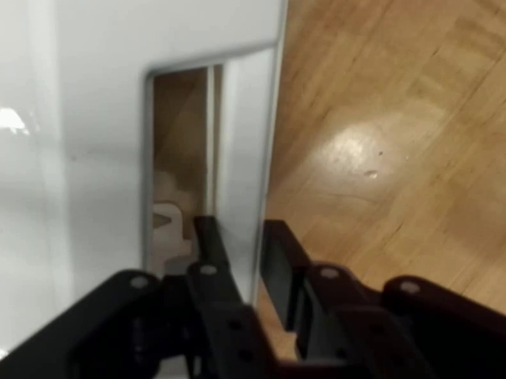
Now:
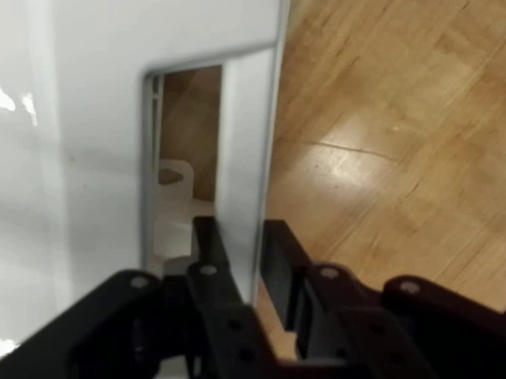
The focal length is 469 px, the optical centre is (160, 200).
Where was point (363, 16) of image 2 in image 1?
[333, 68]
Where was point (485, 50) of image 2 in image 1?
[459, 92]
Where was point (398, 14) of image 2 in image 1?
[368, 64]
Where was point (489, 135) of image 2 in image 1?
[469, 174]
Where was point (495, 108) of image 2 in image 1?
[474, 147]
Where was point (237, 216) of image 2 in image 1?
moved
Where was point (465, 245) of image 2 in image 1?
[453, 280]
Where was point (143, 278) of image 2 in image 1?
on the gripper
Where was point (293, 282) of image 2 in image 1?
on the gripper
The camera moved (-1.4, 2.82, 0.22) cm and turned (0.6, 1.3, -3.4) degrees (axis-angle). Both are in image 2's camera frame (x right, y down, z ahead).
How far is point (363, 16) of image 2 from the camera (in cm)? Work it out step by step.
Match in image 1: (333, 68)
Lens distortion: small
With the camera's turn undone = (333, 68) rotated by (-0.6, -1.3, 3.4) degrees = (328, 84)
Shift in y = 84 − 16 = 68 px
Pixels from centre = 84 − 200 = -116 px
Depth = (focal length × move down − pixels from centre × move ahead) ÷ shift = (469 × 2.82 − (-116) × 0.22) ÷ 68 = (1322.58 − (-25.52)) ÷ 68 = 1348.1 ÷ 68 = 19.8 cm
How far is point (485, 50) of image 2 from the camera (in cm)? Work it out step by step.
Match in image 1: (459, 92)
Lens distortion: small
With the camera's turn undone = (459, 92) rotated by (-0.6, -1.3, 3.4) degrees = (449, 116)
Shift in y = 116 − 50 = 66 px
Pixels from centre = 116 − 200 = -84 px
Depth = (focal length × move down − pixels from centre × move ahead) ÷ shift = (469 × 2.82 − (-84) × 0.22) ÷ 66 = (1322.58 − (-18.48)) ÷ 66 = 1341.06 ÷ 66 = 20.3 cm
